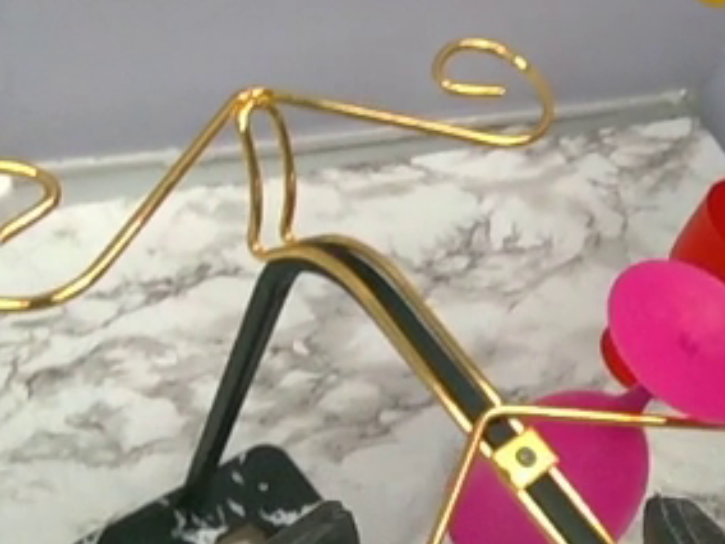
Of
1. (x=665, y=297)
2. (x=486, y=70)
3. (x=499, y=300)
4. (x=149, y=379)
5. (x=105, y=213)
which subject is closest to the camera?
(x=665, y=297)

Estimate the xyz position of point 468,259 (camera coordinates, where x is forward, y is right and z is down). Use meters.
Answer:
(0.775, 0.082, -0.009)

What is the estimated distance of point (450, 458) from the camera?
2.151ft

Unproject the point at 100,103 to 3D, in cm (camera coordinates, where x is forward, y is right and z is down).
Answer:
(70.6, -16.5, -10.6)

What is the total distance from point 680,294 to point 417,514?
29.6 centimetres

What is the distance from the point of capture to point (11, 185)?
652 millimetres

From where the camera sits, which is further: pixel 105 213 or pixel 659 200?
pixel 659 200

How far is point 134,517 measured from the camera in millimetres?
555

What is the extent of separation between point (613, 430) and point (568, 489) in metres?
0.087

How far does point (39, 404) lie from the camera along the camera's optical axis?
605 millimetres

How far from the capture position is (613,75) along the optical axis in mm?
950

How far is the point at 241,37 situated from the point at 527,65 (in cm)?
23.7

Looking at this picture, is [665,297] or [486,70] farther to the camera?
[486,70]

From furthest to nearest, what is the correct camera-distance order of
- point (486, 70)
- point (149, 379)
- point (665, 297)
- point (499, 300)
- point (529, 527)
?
1. point (486, 70)
2. point (499, 300)
3. point (149, 379)
4. point (529, 527)
5. point (665, 297)

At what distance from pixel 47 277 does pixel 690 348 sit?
0.431m

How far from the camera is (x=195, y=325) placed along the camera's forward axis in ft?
2.188

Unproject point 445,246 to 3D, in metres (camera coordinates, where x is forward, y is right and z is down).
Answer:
(0.776, 0.065, -0.019)

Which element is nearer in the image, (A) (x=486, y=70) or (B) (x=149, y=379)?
(B) (x=149, y=379)

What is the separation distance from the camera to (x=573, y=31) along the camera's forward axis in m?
0.867

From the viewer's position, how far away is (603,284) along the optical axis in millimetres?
800

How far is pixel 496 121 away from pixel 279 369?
1.134ft

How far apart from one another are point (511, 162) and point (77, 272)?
0.369 m

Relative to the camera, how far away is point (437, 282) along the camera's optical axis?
0.751 m
